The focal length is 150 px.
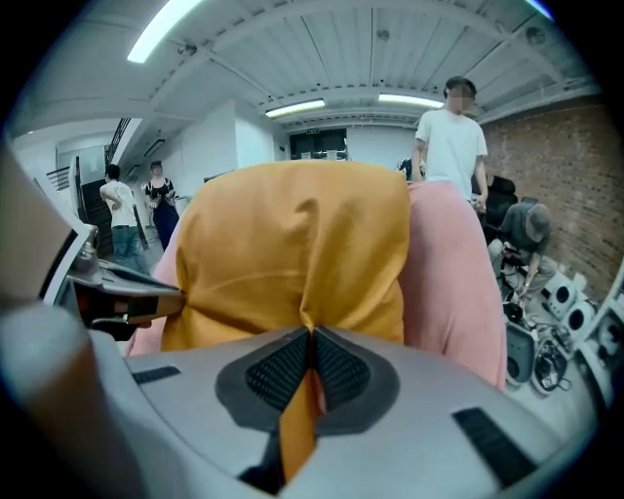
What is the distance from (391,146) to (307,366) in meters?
4.972

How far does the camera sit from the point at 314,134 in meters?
3.718

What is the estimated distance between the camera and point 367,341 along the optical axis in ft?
0.263

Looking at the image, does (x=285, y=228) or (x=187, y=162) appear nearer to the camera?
(x=285, y=228)

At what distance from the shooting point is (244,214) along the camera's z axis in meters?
0.136

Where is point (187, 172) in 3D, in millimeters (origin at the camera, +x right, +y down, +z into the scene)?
(-2844, -1806, 2495)

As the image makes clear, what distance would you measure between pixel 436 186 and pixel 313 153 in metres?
4.755

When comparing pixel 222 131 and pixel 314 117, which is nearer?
pixel 222 131

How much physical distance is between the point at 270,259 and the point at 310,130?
5.019m

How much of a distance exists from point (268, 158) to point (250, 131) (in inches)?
32.61

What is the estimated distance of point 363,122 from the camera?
304.7cm

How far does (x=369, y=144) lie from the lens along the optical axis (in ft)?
11.354

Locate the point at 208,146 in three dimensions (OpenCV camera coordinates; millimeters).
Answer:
(-2116, -2137, 2213)

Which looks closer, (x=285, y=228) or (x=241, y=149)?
(x=285, y=228)

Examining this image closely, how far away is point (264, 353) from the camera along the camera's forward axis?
2.55 inches

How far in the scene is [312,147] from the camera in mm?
3893

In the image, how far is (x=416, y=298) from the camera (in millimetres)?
176
